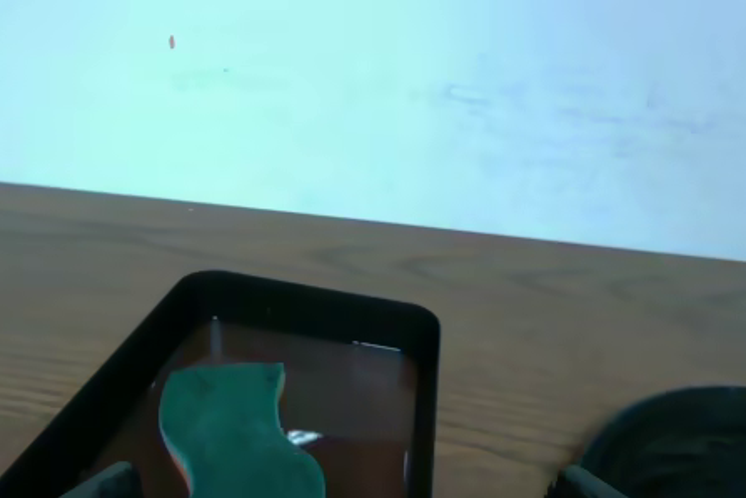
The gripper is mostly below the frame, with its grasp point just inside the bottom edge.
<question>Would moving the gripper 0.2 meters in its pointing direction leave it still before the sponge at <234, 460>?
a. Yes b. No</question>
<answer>b</answer>
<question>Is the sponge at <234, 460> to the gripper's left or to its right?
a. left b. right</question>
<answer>a</answer>
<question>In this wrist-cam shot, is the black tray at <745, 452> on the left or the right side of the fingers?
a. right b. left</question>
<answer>a</answer>
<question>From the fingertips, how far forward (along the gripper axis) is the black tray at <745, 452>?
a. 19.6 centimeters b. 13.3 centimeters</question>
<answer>a</answer>
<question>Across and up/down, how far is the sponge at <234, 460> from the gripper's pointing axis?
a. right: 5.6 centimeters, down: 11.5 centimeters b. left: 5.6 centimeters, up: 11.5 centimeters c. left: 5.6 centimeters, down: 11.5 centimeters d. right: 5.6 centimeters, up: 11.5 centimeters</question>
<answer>c</answer>
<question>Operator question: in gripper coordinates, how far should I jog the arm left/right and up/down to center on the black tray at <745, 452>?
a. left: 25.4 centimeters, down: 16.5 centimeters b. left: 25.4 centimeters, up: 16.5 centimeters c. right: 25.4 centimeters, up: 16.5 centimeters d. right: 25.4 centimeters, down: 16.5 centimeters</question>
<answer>d</answer>
